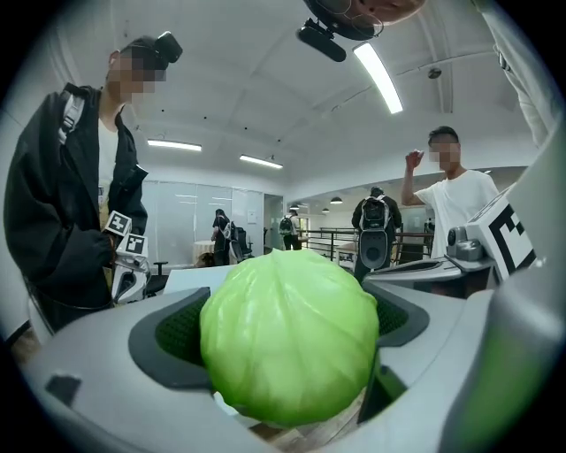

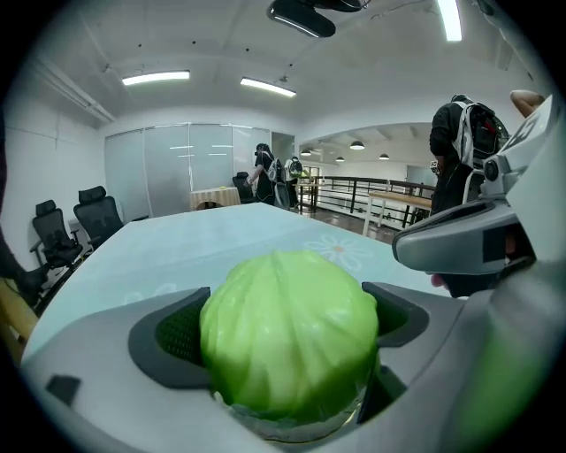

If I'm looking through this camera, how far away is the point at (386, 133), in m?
Close to 2.24m.

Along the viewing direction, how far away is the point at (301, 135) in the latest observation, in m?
I'd say 3.81m.

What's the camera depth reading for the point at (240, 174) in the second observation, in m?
3.08m or so.

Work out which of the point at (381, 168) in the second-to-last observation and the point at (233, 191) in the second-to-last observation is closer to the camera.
the point at (381, 168) in the second-to-last observation

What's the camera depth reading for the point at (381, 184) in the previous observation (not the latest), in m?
Close to 2.63m.

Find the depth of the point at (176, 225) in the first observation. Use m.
2.95m or so.

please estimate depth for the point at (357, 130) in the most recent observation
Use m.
The camera is 2.45m from the point at (357, 130) in the most recent observation.

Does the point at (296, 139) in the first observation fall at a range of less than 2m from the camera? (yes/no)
no

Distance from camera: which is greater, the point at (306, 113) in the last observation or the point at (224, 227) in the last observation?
The point at (306, 113) in the last observation, I'd say.

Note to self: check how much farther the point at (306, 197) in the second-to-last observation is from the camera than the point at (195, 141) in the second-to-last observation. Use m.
Depth difference is 1.51m.

